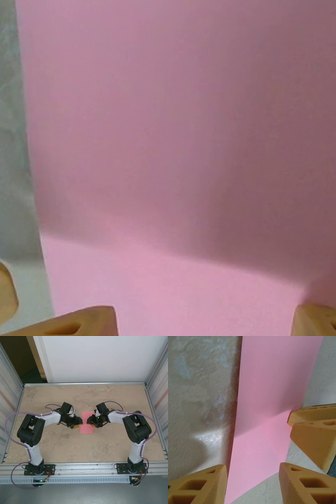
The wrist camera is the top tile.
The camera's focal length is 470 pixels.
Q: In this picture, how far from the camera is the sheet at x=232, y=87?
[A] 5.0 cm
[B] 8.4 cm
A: [B]
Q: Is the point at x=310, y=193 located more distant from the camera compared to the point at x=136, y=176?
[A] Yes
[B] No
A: [B]
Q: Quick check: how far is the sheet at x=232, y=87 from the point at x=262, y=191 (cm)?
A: 2.0 cm
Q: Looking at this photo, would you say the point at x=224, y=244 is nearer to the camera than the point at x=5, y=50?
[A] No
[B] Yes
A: [B]
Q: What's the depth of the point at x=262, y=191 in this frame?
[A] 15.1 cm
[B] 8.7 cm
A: [B]
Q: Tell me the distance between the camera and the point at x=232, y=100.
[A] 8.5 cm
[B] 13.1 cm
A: [A]
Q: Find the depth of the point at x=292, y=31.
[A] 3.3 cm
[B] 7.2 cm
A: [B]
